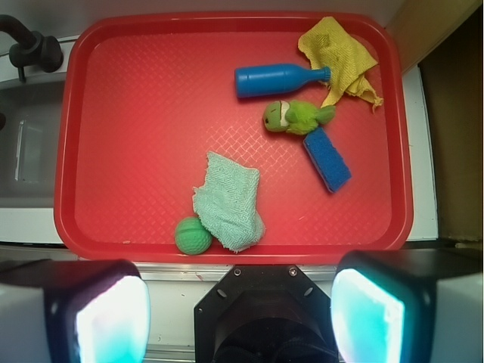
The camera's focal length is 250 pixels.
How far should the cloth near (327,44) move left/right, up/down and forward/back, in the camera's frame, to reach where the blue bottle near (274,79) is? left: 2.5 in, down: 1.7 in, back: 0.2 in
Do you think the blue bottle is narrow enough for the gripper fingers if they open to 0.7 in? no
